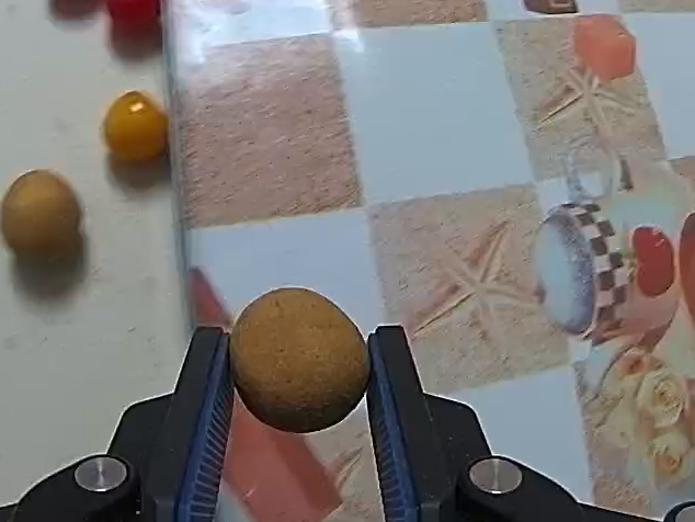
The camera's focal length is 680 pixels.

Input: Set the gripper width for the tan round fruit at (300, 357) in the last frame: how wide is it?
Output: ~2.3 centimetres
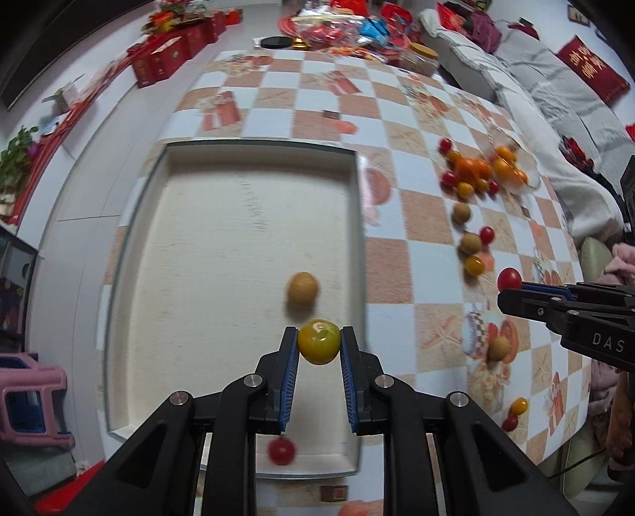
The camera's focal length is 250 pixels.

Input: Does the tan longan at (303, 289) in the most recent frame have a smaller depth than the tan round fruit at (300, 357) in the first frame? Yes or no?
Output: no
